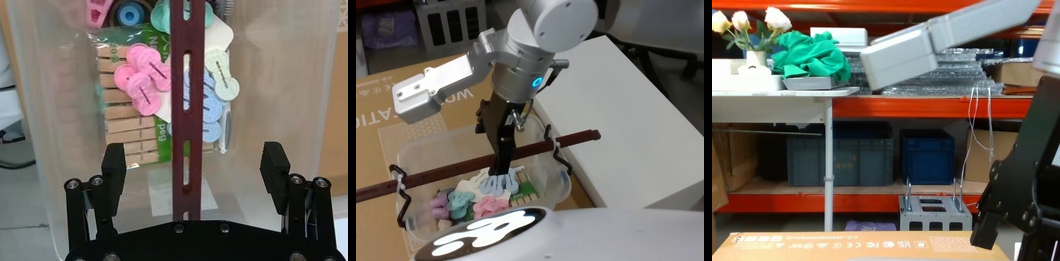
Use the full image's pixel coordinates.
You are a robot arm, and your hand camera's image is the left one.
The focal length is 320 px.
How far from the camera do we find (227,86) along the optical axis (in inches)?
12.20

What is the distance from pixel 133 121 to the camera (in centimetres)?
32.2

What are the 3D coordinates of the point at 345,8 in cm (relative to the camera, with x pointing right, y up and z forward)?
(19.0, 13.5, 34.7)

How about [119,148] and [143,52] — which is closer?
[119,148]

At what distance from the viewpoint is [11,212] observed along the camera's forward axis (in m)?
0.97

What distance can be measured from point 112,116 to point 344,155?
0.30 meters

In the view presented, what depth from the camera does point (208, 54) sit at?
308 mm

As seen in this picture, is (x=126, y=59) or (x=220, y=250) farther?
(x=126, y=59)

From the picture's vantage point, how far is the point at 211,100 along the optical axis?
1.024 ft

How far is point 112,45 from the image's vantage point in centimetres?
29.6

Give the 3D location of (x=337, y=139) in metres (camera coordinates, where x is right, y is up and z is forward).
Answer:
(0.209, -0.012, 0.406)

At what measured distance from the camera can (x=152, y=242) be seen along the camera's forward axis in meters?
0.12

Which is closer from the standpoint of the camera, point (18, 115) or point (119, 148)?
point (119, 148)

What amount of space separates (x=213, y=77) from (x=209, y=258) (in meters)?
0.22

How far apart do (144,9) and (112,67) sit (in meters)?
0.06

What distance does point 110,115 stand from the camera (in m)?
0.31

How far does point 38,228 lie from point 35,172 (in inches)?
7.65
